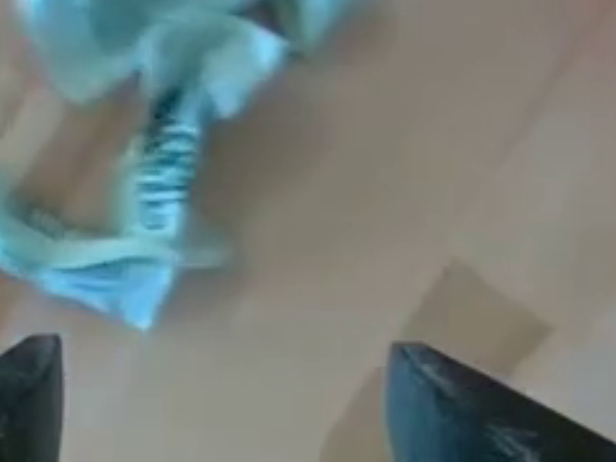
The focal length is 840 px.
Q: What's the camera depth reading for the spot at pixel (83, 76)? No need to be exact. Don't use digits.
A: one hundred seventy-two millimetres
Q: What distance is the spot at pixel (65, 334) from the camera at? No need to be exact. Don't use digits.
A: one hundred eighty-seven millimetres
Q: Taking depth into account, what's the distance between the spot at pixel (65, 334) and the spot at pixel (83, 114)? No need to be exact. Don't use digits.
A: fifty-one millimetres
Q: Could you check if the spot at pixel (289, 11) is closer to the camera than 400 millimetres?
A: yep
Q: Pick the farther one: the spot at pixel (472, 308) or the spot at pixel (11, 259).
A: the spot at pixel (472, 308)
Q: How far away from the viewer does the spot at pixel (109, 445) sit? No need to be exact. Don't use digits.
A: one hundred ninety-three millimetres
